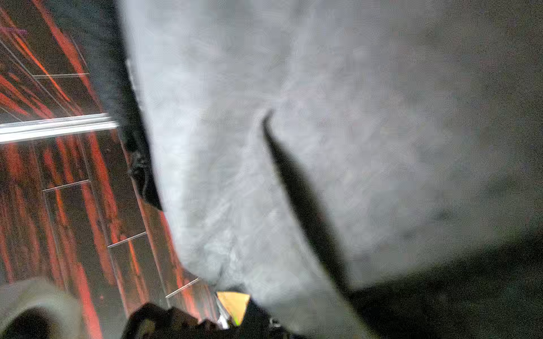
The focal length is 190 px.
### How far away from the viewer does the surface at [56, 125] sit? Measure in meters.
0.668 m.

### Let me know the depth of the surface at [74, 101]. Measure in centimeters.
62.1 cm.

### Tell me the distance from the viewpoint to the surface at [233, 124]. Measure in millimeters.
56 mm.

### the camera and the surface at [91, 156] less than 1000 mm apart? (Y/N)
Y.

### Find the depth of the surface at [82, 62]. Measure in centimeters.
51.1 cm.

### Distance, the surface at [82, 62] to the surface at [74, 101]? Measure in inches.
7.3 in.

